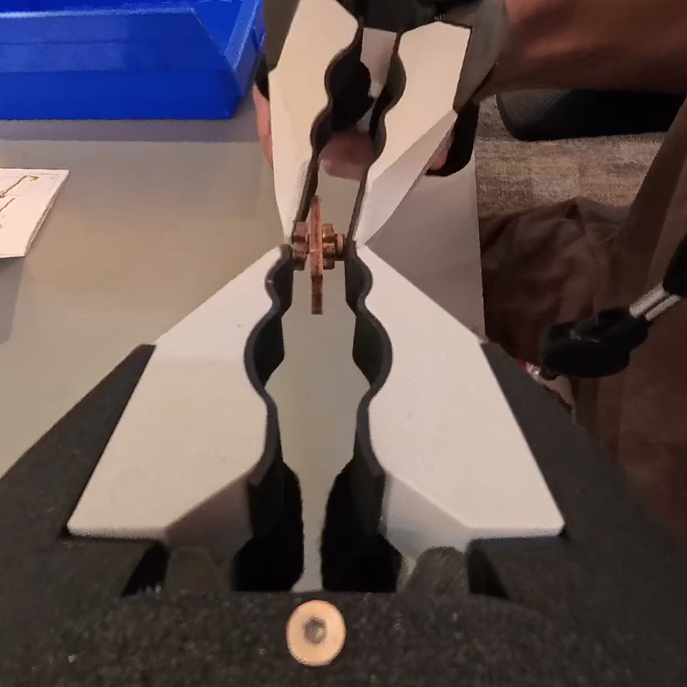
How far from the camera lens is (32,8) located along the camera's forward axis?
0.48 m

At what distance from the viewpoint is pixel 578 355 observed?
186 mm

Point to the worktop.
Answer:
(124, 348)

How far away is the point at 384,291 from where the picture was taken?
0.368ft

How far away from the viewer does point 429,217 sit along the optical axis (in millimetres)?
340

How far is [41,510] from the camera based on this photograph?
2.61 inches

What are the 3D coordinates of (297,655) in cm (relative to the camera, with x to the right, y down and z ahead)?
(-0.5, 3.1, 5.2)

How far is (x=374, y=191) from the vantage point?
0.496 ft

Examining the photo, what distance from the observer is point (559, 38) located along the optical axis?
279mm

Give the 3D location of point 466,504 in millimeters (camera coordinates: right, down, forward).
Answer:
(17, 22, 70)

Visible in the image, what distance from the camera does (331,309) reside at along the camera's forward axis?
0.31 metres
